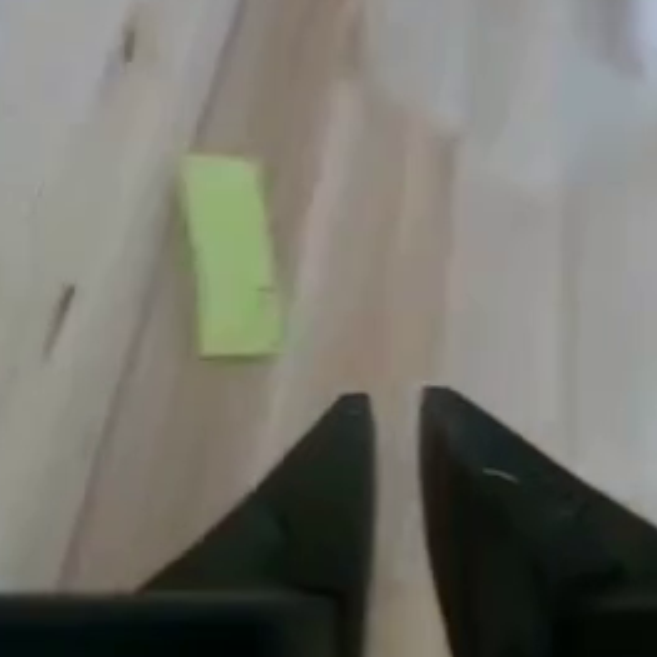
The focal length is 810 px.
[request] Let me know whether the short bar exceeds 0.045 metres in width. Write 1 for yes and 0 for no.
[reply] 0
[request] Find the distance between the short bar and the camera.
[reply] approximately 0.190 metres
